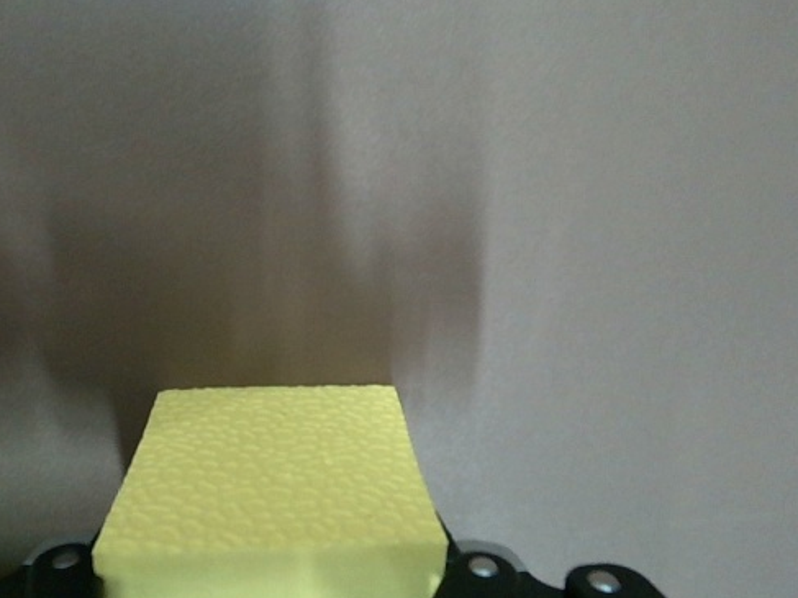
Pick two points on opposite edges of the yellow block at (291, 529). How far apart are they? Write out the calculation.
Actual span ≈ 5.8 cm
Opposite edges: (104, 529), (439, 529)
Span in pixels = 439 - 104 = 335 px
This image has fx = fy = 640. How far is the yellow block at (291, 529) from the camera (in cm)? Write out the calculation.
Depth = focal length * actual span / span in pixels = 640 * 5.8 / 335 = 11.1 cm
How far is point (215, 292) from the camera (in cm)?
15.2
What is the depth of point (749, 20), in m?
0.14
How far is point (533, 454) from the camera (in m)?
0.17
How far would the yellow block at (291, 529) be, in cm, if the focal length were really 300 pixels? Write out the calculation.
Depth = focal length * actual span / span in pixels = 300 * 5.8 / 335 = 5.2 cm
